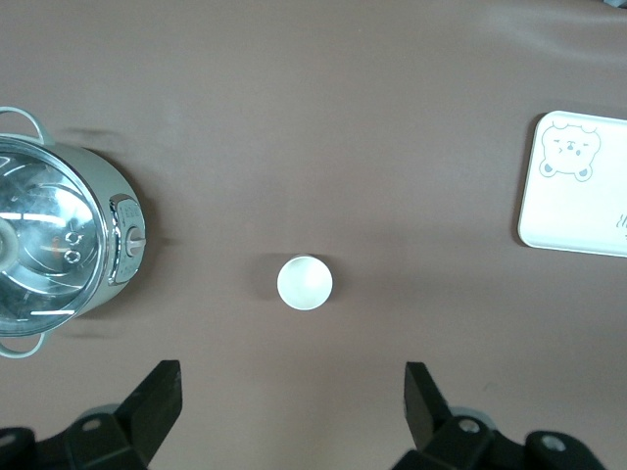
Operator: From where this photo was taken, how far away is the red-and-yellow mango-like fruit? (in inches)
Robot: I can't find the red-and-yellow mango-like fruit in this picture.
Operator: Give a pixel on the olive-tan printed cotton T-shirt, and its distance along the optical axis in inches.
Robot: No olive-tan printed cotton T-shirt in view, so I can't say.
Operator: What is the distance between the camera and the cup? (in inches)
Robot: 21.0 inches
